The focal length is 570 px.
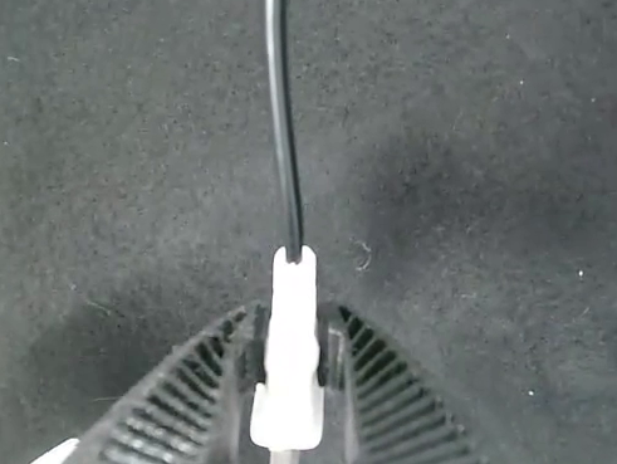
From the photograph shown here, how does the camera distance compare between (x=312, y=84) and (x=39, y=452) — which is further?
(x=39, y=452)

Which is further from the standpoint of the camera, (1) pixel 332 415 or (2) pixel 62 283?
(2) pixel 62 283

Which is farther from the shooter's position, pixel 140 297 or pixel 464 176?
pixel 140 297

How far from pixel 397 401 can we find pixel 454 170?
0.285 ft

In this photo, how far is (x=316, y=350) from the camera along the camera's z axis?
12.1 centimetres

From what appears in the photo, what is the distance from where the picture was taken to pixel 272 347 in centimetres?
12.0

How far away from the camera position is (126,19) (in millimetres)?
189

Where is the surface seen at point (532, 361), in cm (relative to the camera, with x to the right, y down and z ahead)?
(6.3, 3.7, 16.0)

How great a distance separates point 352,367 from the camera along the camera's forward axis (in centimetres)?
10.5

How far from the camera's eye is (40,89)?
0.650ft

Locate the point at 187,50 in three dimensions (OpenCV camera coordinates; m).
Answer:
(-0.038, -0.057, 0.184)

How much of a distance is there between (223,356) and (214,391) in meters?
0.013

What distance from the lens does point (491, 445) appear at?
8.6 centimetres

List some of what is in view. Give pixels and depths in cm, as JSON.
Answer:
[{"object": "white plug", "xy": [293, 375], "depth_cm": 11.9}]

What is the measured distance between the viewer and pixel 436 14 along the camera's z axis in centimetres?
16.3

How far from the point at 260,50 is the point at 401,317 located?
0.092 meters

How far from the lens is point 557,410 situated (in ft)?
0.520

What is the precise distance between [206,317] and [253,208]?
39mm
